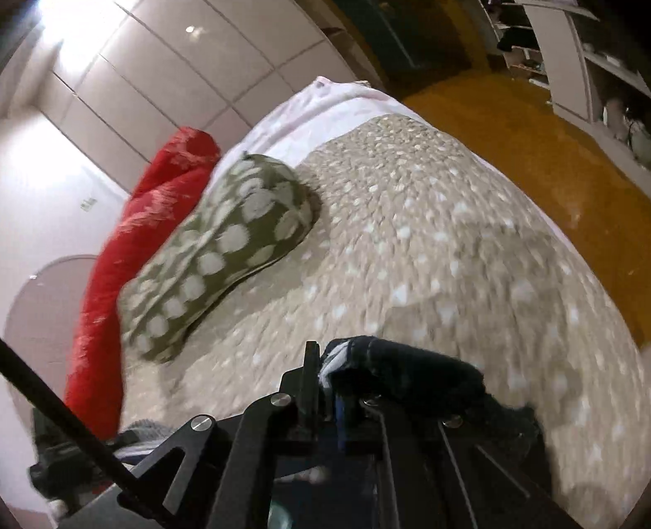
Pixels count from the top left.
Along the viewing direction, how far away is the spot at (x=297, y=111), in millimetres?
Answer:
861 millimetres
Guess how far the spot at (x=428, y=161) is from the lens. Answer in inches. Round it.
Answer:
11 inches
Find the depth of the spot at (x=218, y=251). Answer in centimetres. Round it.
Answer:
29 centimetres
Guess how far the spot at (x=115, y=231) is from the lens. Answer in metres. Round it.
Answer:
0.61 metres
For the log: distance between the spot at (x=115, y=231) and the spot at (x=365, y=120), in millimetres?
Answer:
793 millimetres
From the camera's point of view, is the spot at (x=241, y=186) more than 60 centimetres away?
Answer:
no
